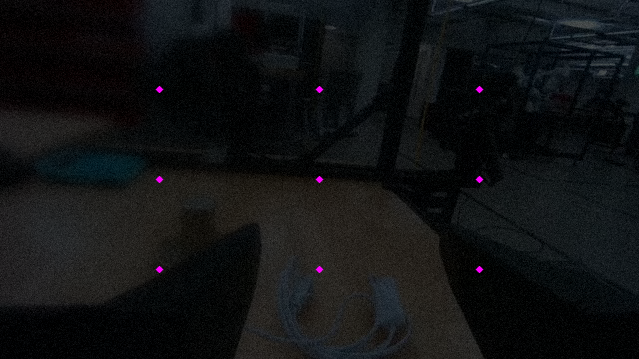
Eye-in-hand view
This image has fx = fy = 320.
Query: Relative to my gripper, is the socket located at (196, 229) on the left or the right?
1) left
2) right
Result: 1)
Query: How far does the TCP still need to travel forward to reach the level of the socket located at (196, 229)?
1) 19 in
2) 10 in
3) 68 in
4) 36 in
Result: 2)
